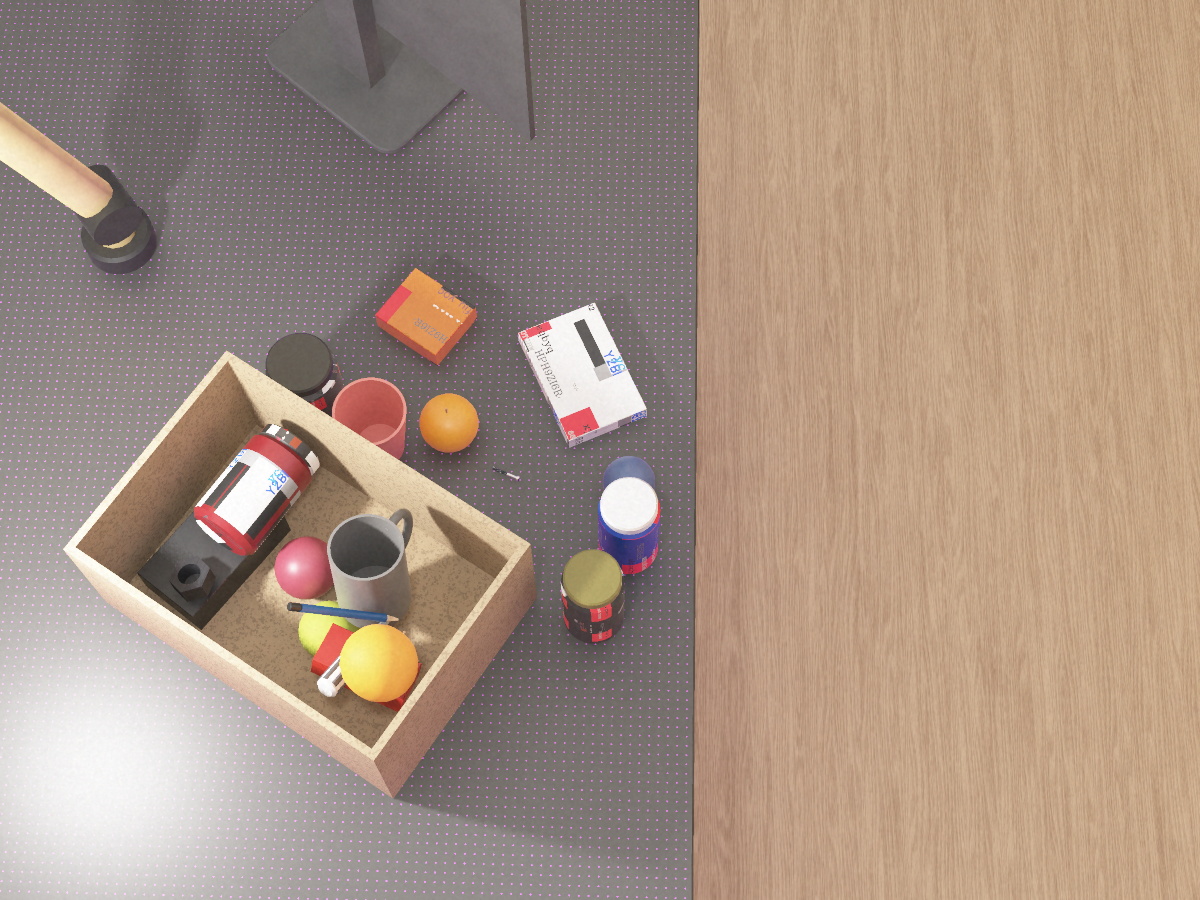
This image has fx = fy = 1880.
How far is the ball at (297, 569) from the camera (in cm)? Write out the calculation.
True size: about 5.7 cm
Opposite edges: (275, 573), (329, 564)
Size in pixels = sqrt((329 - 275)^2 + (573 - 564)^2) = 55 px
Depth = focal length * true size / size in pixels = 1880 * 5.7 / 55 = 194.8 cm
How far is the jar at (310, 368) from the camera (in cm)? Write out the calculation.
True size: about 8.6 cm
Opposite edges: (274, 345), (342, 388)
Size in pixels = sqrt((342 - 274)^2 + (388 - 345)^2) = 80 px
Depth = focal length * true size / size in pixels = 1880 * 8.6 / 80 = 202.1 cm
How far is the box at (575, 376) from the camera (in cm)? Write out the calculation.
True size: about 9.5 cm
Opposite edges: (543, 392), (620, 356)
Size in pixels = sqrt((620 - 543)^2 + (392 - 356)^2) = 85 px
Depth = focal length * true size / size in pixels = 1880 * 9.5 / 85 = 210.1 cm
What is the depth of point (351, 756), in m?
1.842
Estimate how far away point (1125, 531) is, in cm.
275.3
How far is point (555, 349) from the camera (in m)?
2.095
